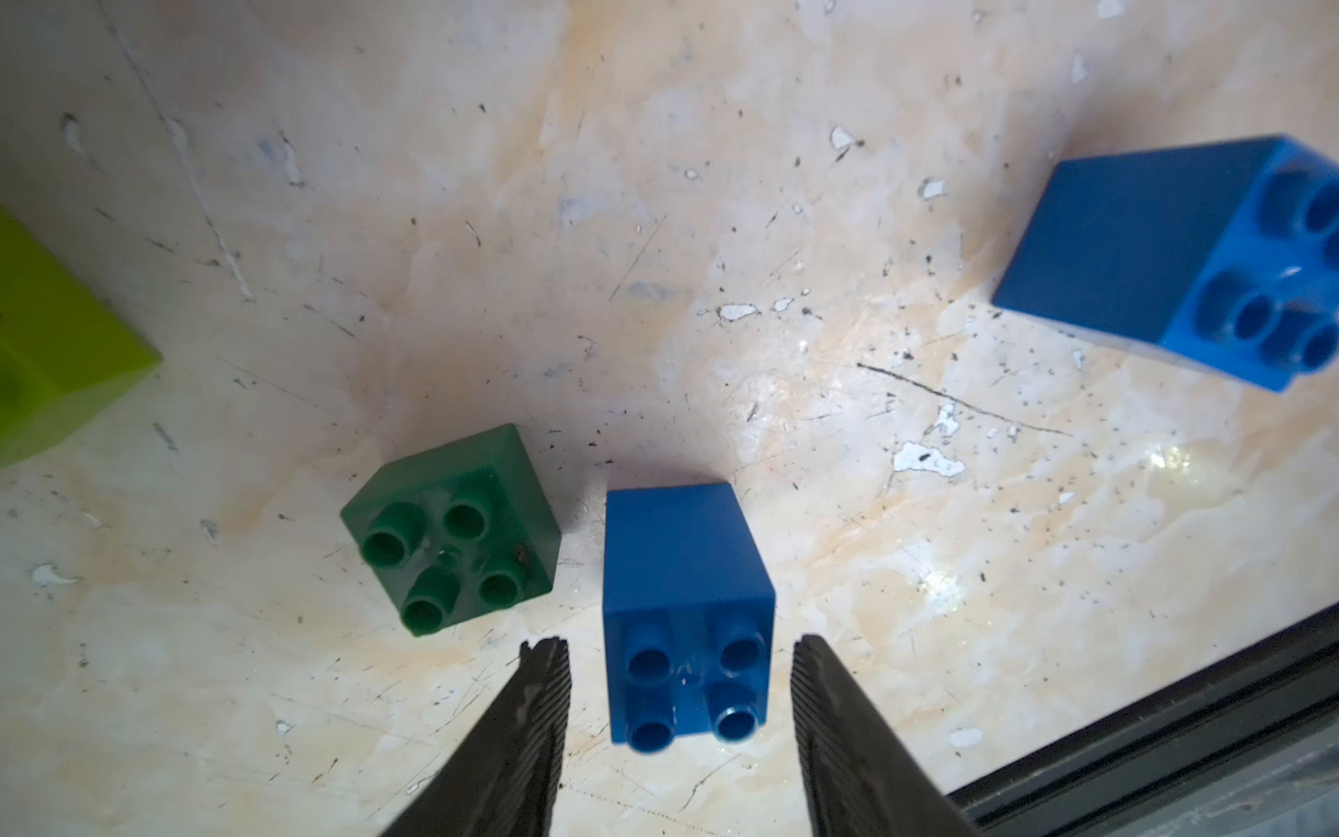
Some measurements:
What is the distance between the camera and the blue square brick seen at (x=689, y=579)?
Approximately 89 mm.

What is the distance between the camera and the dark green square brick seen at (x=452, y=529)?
Approximately 91 mm.

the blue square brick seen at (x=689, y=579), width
Approximately 31 mm.

